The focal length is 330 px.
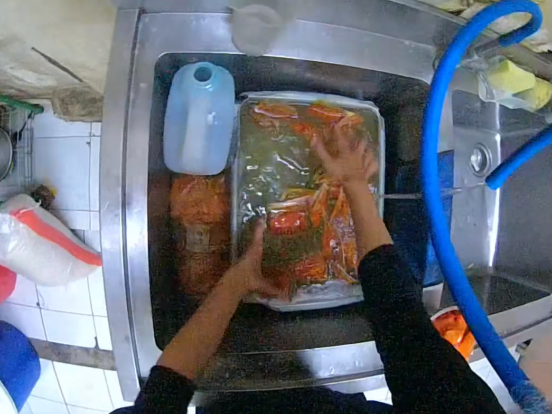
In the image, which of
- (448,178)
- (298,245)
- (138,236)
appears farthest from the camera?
(298,245)

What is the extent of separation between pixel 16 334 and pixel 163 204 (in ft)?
4.090

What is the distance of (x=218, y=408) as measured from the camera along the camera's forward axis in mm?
511

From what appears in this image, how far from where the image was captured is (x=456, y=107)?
0.890 m

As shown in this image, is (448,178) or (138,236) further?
(448,178)

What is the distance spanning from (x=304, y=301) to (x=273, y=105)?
423mm

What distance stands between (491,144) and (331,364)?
2.908 feet

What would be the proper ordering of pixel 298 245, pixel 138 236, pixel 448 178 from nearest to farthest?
pixel 138 236 → pixel 448 178 → pixel 298 245

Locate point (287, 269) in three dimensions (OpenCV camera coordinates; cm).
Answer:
(2.4, 13.0, 67.4)

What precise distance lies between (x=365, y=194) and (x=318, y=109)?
0.240 metres

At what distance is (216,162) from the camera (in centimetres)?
55.1

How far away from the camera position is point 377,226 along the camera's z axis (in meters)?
0.497

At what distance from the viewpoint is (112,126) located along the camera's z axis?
0.430 meters

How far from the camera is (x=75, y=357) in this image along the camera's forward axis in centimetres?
125.8

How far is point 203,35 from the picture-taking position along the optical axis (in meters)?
0.459

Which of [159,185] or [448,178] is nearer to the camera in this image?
[448,178]

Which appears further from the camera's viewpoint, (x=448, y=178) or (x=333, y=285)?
(x=333, y=285)

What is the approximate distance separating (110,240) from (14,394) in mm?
1493

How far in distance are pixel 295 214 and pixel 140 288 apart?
347mm

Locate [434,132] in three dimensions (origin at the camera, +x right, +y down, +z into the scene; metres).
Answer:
(0.146, -0.067, 0.268)

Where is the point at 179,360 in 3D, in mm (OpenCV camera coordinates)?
(-127, 206, 385)

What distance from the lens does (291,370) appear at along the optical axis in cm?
54.5

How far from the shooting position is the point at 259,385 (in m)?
0.534
